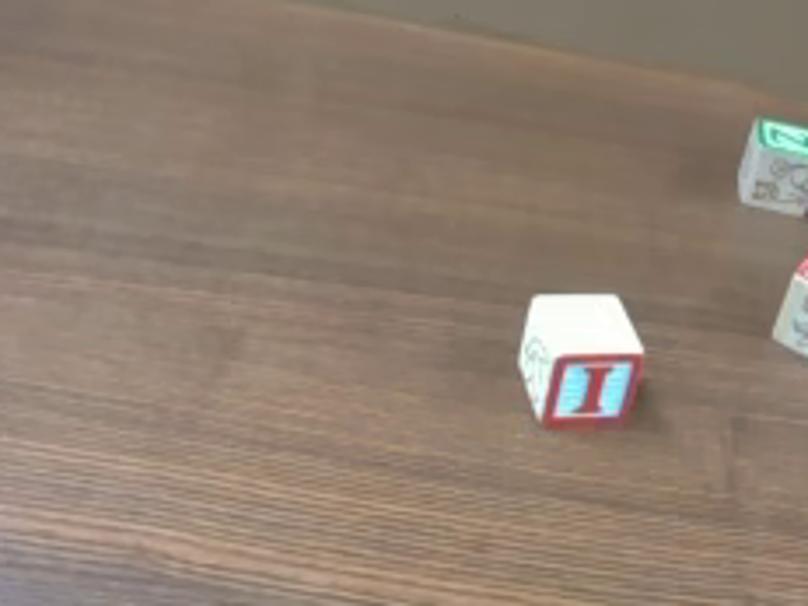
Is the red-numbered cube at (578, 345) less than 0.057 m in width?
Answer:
Yes.
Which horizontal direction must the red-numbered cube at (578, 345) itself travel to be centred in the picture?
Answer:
Left.
